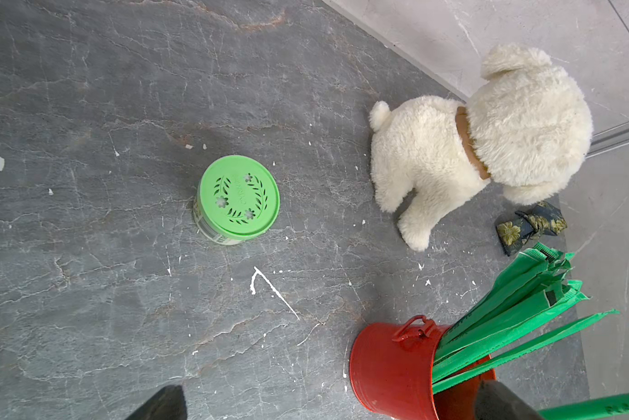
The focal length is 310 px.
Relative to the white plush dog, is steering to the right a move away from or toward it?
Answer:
toward
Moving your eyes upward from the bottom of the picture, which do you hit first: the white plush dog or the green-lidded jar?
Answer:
the green-lidded jar
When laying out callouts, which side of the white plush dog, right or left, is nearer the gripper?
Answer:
left
